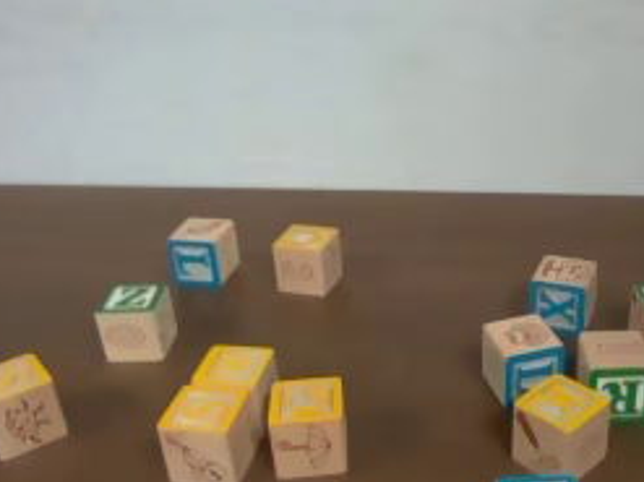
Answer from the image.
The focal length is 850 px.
Relative to the camera, point <74, 243> is deeper than point <282, 410> by 9.6 inches.
Point <282, 410> lies at a distance from point <379, 261> of about 7.7 inches.
Along the camera's viewing axis, point <181, 115> is 25.9 inches out.
A string stretched from point <181, 115> to point <632, 402> would measure 16.3 inches.
Looking at point <24, 449> and point <178, 16>, the camera sits closer to point <24, 449>.
Straight-line distance, point <178, 16> to point <74, 243>: 6.9 inches.
